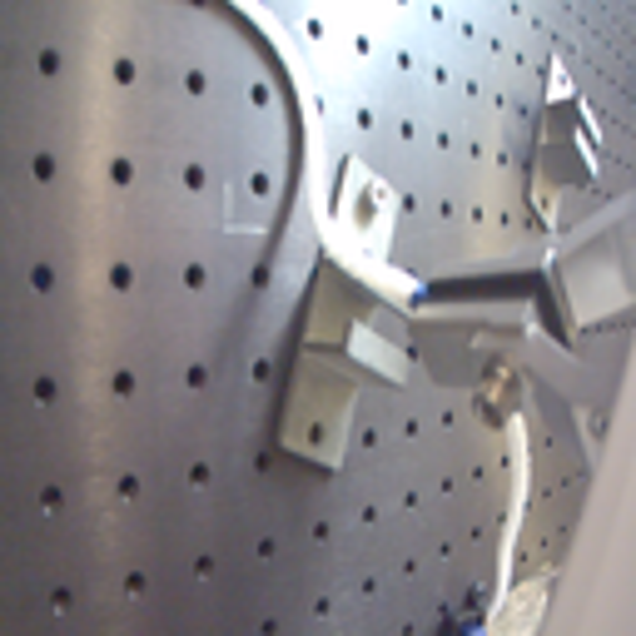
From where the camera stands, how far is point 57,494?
0.473 feet

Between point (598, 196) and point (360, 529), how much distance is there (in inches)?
10.43

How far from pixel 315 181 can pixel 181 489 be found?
0.093m

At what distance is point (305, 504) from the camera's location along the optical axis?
0.191 meters

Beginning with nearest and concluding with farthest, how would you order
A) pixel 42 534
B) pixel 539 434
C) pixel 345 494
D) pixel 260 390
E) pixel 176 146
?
pixel 42 534, pixel 176 146, pixel 260 390, pixel 345 494, pixel 539 434

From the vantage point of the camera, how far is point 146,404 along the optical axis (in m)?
0.155

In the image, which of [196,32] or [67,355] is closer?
[67,355]

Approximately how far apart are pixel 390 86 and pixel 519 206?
10.3 cm

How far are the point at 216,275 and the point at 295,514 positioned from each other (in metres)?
0.072

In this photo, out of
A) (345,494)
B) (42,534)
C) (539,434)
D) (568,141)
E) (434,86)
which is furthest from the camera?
(539,434)

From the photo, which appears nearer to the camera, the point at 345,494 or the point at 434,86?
the point at 345,494

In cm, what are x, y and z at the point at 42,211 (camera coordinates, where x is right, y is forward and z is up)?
(-8.1, 13.5, 2.4)

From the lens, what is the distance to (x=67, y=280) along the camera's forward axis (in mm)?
140

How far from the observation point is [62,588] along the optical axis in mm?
142

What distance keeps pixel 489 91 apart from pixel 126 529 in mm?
231

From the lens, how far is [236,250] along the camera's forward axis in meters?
0.173

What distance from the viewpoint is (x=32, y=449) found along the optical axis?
0.133 metres

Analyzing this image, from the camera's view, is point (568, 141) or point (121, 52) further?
point (568, 141)

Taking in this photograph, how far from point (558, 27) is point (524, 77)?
6.8cm

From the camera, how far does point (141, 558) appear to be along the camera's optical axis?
0.153m

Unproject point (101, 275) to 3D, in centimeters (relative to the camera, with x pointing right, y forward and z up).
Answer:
(-6.6, 14.6, 1.0)

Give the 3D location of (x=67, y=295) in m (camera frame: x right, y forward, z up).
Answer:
(-0.074, 0.140, 0.006)

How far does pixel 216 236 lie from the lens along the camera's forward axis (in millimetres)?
168
